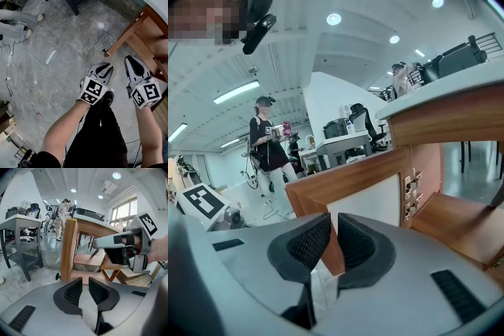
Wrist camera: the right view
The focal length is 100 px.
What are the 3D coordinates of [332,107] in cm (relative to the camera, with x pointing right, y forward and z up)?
(-12.4, 322.5, 216.5)

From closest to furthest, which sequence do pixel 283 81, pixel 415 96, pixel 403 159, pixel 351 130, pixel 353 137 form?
pixel 415 96, pixel 403 159, pixel 353 137, pixel 351 130, pixel 283 81

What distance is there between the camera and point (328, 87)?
316.5 cm

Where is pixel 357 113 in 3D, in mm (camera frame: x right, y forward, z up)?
(433, 1809, 1099)

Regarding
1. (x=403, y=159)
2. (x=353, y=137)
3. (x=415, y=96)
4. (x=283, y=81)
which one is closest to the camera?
(x=415, y=96)

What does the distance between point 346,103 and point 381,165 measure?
4128 millimetres

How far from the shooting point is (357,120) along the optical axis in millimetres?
1837

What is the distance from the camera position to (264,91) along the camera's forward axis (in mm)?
2053

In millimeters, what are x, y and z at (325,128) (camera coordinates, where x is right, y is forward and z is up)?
(-283, 2476, 1044)

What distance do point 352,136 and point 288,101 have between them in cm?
373.2

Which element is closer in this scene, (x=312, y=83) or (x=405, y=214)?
(x=405, y=214)

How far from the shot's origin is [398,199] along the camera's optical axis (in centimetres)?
22.6

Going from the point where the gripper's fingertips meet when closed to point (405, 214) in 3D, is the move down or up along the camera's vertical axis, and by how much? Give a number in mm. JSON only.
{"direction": "down", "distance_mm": 86}

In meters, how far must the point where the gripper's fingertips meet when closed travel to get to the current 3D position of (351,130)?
0.952

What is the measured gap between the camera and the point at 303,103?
340.7 centimetres

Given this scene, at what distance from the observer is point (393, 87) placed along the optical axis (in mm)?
1218

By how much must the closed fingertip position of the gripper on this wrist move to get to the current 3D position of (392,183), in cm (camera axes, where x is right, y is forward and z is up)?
(13.9, 10.0, 1.5)

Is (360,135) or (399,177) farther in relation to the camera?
(360,135)

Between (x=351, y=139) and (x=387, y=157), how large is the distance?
2.070 feet

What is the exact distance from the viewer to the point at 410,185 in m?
0.225

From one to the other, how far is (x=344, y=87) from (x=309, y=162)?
3.549 metres

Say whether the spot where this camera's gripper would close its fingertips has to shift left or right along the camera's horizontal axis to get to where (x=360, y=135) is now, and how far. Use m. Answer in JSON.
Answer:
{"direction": "right", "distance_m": 0.219}

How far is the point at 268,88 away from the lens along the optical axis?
6.572 ft

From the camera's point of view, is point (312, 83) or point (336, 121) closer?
point (336, 121)

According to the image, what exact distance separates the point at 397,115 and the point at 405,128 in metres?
0.035

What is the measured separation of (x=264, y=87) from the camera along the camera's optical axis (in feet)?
6.188

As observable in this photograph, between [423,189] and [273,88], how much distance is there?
371.9 cm
